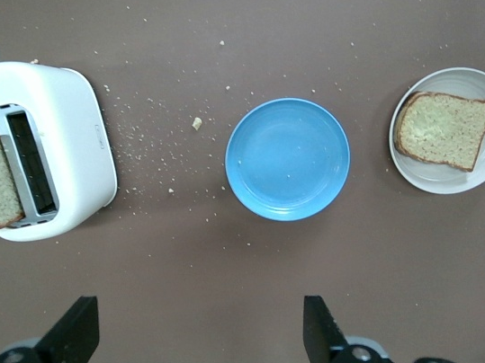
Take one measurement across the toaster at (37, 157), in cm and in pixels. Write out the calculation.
True size ≈ 21.1 cm
Edge pixels: (6, 62), (63, 232)
Size in pixels = √((63 − 6)² + (232 − 62)²) = 179 px
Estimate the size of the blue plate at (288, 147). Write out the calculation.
True size ≈ 19.4 cm
Edge pixels: (243, 203), (331, 116)
Size in pixels = √((331 − 243)² + (203 − 116)²) = 124 px
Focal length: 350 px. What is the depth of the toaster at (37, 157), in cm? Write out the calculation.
Depth = focal length × true size ÷ size in pixels = 350 × 21.1 ÷ 179 = 41.3 cm
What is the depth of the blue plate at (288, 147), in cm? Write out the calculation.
Depth = focal length × true size ÷ size in pixels = 350 × 19.4 ÷ 124 = 54.8 cm
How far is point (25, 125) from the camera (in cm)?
44.0
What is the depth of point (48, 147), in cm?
41.2
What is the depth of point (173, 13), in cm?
53.3
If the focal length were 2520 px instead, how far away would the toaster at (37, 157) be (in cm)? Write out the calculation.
Depth = focal length × true size ÷ size in pixels = 2520 × 21.1 ÷ 179 = 297.1 cm
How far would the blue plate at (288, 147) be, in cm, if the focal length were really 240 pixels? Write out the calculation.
Depth = focal length × true size ÷ size in pixels = 240 × 19.4 ÷ 124 = 37.5 cm
